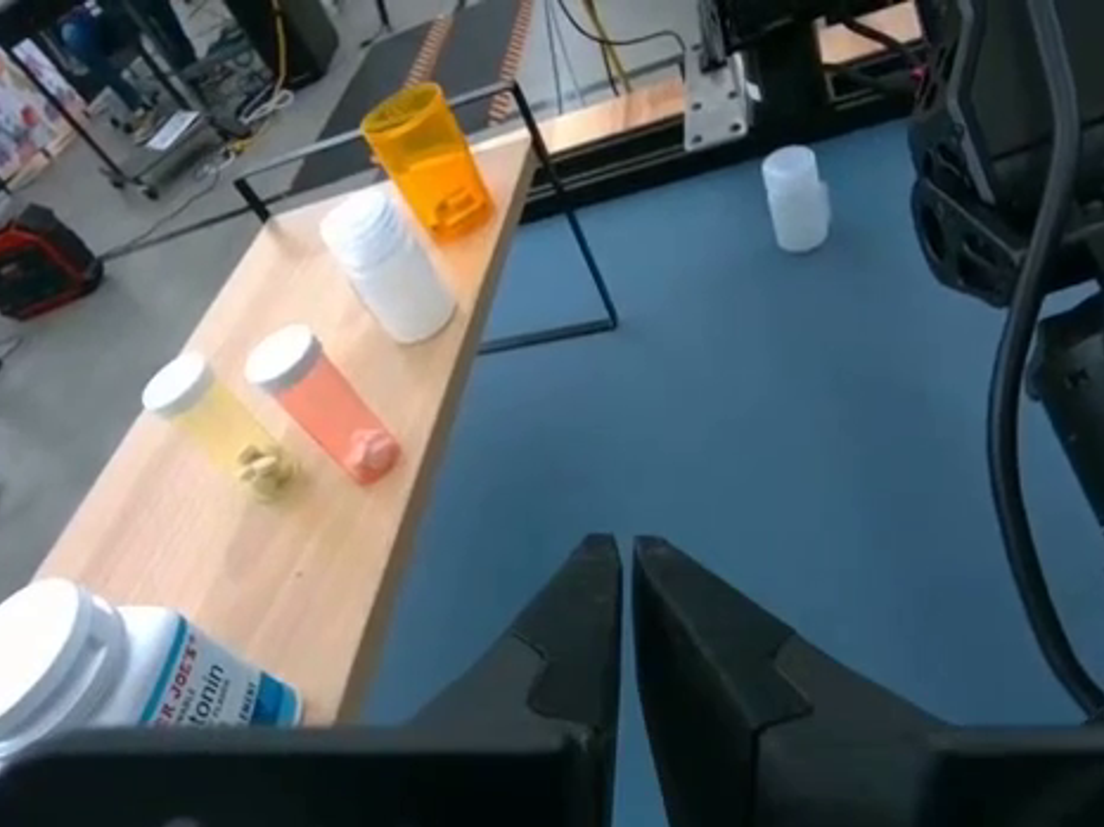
Not the length, the width: how wide is the white bottle at (384, 261)?
(1) 1.4 inches (2) 3.8 inches (3) 2.3 inches
Answer: 1
For the white bottle at (384, 261) and the pinkish white-capped bottle at (325, 408), which is farther from the camera?
(1) the white bottle (2) the pinkish white-capped bottle
Answer: 1
Exceeds 1 inch in width: the open amber bottle at (425, 157)?
(1) No (2) Yes
Answer: 2
Before I go further, how long is the white bottle at (384, 261)?
(1) 1.3 inches (2) 2.6 inches
Answer: 2
What's the range from the camera to the open amber bottle at (425, 157)?
(1) 29.6 inches (2) 10.4 inches (3) 20.9 inches (4) 14.7 inches
Answer: 4
